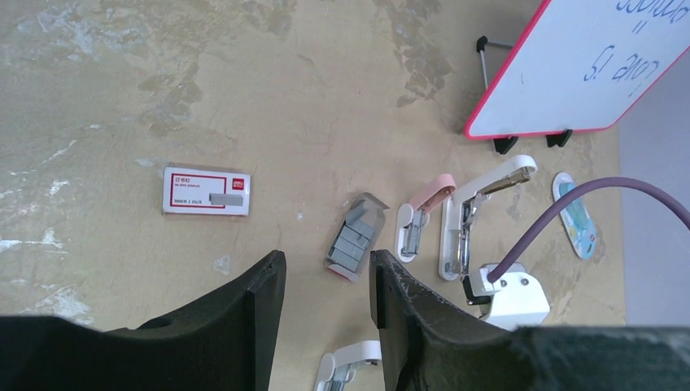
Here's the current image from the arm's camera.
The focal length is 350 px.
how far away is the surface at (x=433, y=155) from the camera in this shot 44.6 centimeters
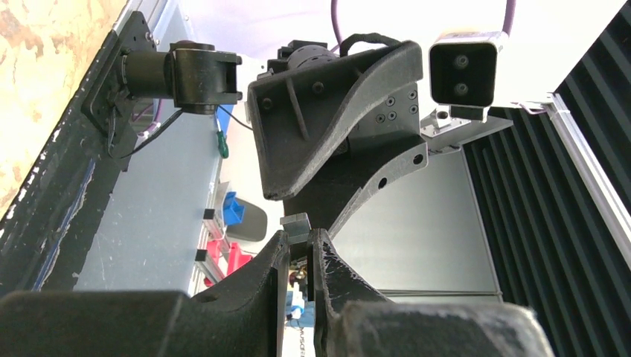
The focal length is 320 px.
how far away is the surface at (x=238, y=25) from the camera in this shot 69.0 centimeters
